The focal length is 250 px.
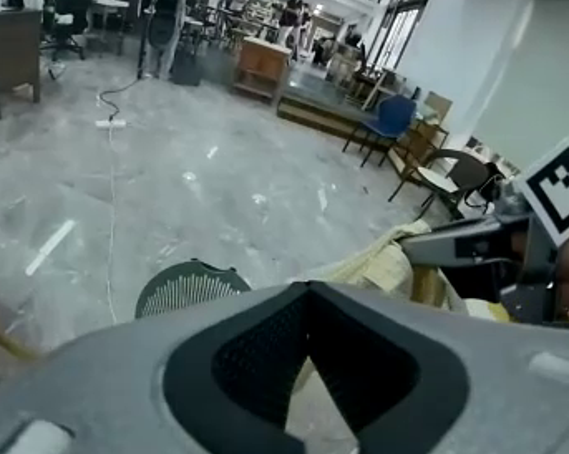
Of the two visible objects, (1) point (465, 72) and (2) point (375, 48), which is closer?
(1) point (465, 72)

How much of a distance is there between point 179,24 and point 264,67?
1.107 meters

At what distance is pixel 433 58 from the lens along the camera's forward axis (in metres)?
2.630

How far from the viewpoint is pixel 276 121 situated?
2594 millimetres

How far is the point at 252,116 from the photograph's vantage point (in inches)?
98.38

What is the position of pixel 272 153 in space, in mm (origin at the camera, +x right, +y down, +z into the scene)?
(-106, -620, 2061)

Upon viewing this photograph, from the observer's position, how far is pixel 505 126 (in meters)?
1.776

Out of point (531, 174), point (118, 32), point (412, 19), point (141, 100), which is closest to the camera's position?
point (531, 174)

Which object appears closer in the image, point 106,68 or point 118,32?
point 106,68

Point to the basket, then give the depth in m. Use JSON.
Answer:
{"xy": [191, 282], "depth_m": 0.831}

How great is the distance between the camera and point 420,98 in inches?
116.08

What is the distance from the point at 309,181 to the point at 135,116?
1.528 meters

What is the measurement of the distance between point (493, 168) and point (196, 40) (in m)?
3.738

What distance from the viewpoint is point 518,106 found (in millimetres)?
1599

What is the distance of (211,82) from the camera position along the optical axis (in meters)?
2.968

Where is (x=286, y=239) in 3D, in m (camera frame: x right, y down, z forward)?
(0.008, 0.069, 1.398)

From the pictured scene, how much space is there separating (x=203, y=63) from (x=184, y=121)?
170.5cm

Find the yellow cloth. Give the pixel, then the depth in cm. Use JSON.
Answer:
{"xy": [367, 260], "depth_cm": 24.0}

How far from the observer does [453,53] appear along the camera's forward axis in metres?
2.244
